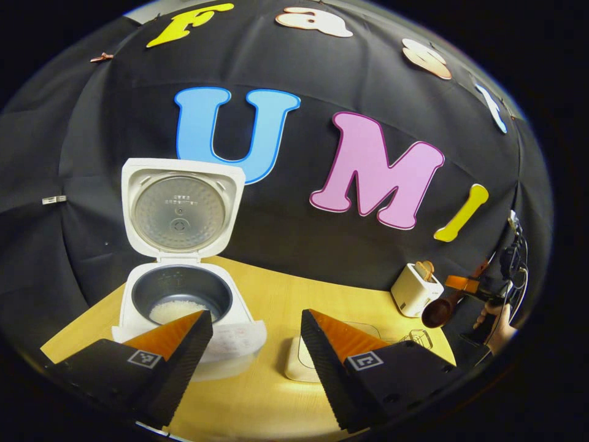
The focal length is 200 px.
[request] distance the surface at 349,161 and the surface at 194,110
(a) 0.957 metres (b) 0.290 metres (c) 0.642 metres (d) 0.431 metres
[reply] d
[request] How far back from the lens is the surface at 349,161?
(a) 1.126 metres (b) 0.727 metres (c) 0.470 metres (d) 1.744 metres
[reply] c
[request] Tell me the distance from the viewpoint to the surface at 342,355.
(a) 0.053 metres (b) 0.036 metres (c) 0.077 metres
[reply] c
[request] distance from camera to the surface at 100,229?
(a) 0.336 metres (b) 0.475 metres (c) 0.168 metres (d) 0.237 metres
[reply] b
